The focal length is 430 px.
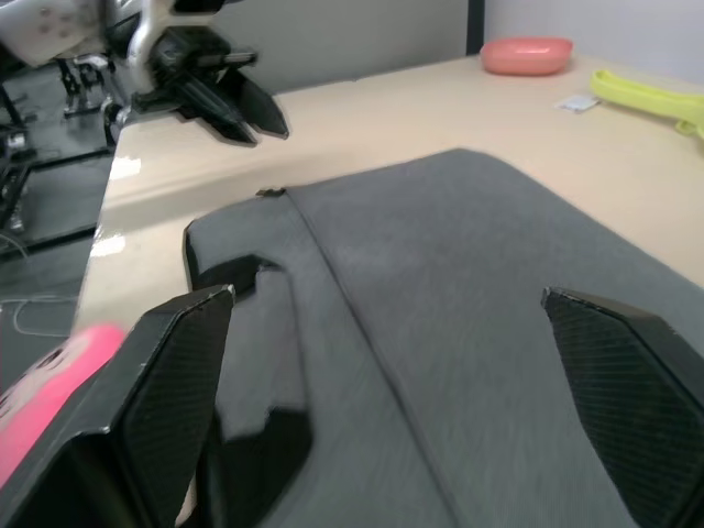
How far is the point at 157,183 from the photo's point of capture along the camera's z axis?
0.512 metres

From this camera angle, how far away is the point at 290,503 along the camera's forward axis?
0.175m

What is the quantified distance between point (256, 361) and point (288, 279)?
0.071 meters

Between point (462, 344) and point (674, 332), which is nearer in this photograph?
point (674, 332)

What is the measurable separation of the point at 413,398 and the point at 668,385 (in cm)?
15.4

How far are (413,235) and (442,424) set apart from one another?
16.0cm

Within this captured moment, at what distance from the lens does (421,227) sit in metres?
0.335

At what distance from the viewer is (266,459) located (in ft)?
0.628

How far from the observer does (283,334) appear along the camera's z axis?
252 mm

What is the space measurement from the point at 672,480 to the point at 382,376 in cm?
16.4

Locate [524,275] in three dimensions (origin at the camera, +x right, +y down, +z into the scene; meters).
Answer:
(0.113, 0.007, 0.278)

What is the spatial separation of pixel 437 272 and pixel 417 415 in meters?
0.112

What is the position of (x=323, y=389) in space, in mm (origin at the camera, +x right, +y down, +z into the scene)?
(-13, 63, 218)

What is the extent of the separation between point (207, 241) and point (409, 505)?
0.251 m

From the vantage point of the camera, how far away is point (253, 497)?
17.8cm

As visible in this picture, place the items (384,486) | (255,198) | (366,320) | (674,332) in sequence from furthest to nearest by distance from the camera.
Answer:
(255,198)
(366,320)
(384,486)
(674,332)

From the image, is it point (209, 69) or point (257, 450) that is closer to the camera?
point (257, 450)

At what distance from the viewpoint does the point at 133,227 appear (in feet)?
1.433

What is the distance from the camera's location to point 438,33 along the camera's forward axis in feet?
2.797

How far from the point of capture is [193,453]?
0.249 ft

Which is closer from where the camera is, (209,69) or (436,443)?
(436,443)

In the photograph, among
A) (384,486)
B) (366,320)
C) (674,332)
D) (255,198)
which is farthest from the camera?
(255,198)

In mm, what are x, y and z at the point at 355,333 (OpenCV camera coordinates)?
(4, 40, 247)
